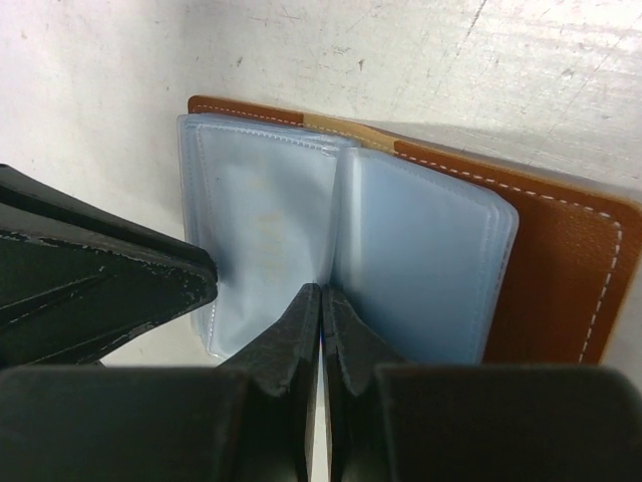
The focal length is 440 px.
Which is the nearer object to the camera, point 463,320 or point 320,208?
point 463,320

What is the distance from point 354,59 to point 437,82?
2.7 cm

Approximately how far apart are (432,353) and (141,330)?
0.321 ft

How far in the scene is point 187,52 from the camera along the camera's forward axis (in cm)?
17.6

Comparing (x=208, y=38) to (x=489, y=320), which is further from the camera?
(x=208, y=38)

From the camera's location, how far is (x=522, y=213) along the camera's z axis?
10.2 cm

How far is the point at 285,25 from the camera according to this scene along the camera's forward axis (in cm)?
13.8

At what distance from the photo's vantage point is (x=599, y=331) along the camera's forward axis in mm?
98

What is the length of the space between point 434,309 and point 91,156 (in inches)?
9.39

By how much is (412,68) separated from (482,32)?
0.019 metres

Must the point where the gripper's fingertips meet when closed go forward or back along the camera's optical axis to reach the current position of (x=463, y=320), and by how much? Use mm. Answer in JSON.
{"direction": "back", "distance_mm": 37}

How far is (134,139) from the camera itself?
0.739 ft

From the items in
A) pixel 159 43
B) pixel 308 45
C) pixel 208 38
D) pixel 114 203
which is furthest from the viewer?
pixel 114 203

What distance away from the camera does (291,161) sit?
5.45 inches

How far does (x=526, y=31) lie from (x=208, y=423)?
0.100 metres

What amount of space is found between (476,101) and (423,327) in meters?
0.061

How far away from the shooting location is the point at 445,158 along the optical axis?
0.367 feet

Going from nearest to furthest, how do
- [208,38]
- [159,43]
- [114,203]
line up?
[208,38] → [159,43] → [114,203]

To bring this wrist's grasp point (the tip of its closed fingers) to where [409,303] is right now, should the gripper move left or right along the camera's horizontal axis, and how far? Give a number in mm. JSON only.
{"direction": "right", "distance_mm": 25}

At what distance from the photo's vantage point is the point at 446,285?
114 millimetres

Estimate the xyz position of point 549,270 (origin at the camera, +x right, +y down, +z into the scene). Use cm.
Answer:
(5.4, 0.7, 10.1)

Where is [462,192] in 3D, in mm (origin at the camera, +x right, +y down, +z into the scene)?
(35, -12, 107)

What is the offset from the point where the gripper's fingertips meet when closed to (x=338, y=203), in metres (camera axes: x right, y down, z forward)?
(0.005, -0.030, -0.014)

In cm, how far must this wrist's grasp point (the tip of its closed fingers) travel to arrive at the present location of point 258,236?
3.0

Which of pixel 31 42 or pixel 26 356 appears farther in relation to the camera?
pixel 31 42

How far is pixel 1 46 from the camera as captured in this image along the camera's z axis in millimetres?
328

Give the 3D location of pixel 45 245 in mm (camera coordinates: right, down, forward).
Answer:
(-79, 1, 126)
